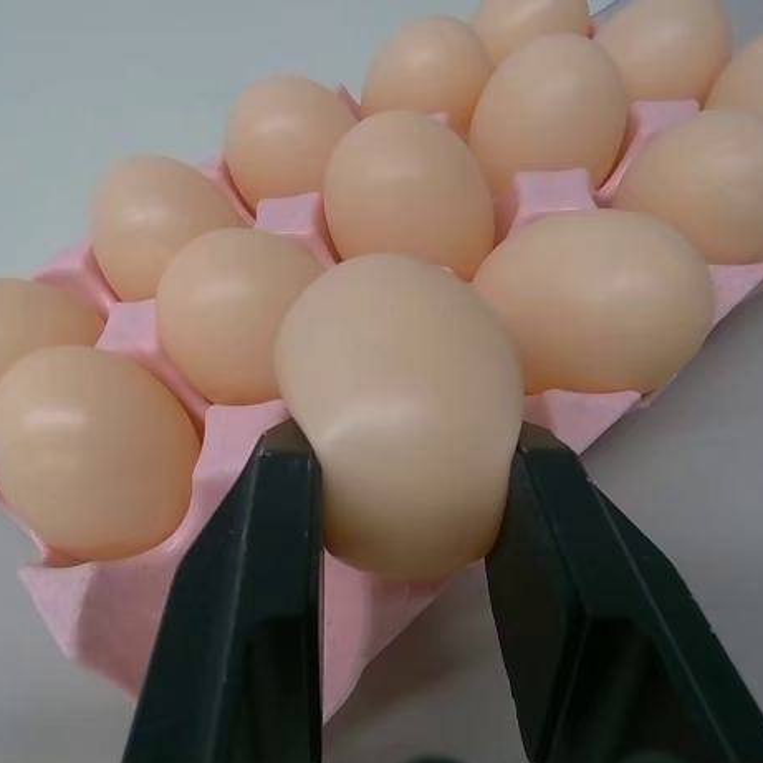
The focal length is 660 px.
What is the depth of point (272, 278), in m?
0.132
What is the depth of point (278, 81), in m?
0.179
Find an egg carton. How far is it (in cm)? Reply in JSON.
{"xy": [100, 608], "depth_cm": 11.5}
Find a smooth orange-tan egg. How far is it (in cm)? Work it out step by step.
Position in the image: (93, 446)
Edges: (9, 370), (171, 532)
Apparent span = √((171 − 9)² + (532 − 370)²) = 229 px
True span ≈ 4.4 cm
Distance from the camera = focal length × true span / apparent span = 660 × 4.4 / 229 = 12.7 cm
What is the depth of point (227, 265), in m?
0.132
